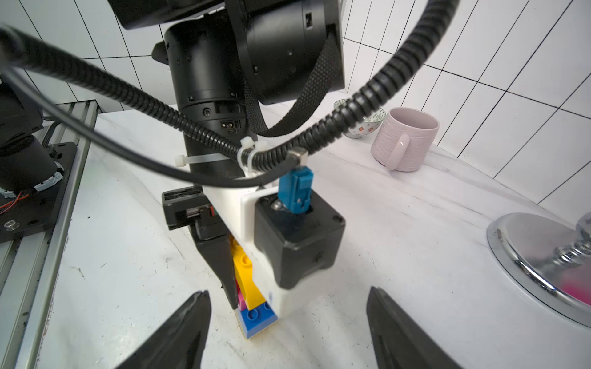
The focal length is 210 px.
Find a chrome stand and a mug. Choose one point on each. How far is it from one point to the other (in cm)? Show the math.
Chrome stand: at (528, 237), depth ≈ 29.3 cm
Mug: at (409, 128), depth ≈ 35.8 cm
Difference across the image ≈ 20.7 cm
Depth difference = 35.8 - 29.3 = 6.5 cm
Straight-line distance = sqrt(difference across the image^2 + depth difference^2) = sqrt(20.7^2 + 6.5^2) = 21.7 cm
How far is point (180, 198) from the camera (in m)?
0.14
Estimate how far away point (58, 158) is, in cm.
35.5
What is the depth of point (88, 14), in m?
0.43
